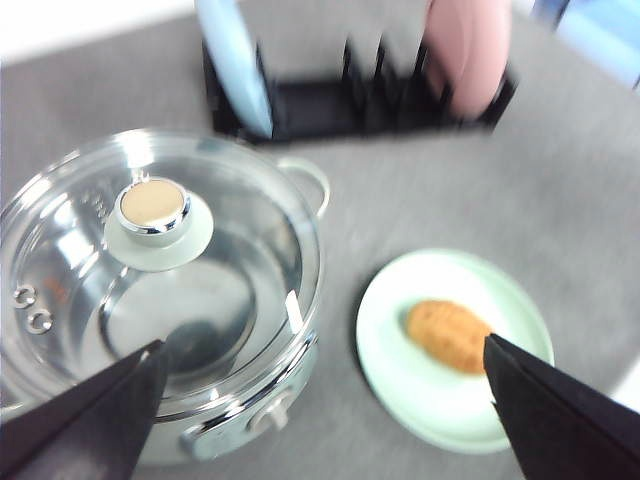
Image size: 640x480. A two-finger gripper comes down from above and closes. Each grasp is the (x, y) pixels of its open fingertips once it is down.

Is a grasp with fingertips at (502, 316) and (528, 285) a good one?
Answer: Yes

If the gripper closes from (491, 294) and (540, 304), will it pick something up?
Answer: Yes

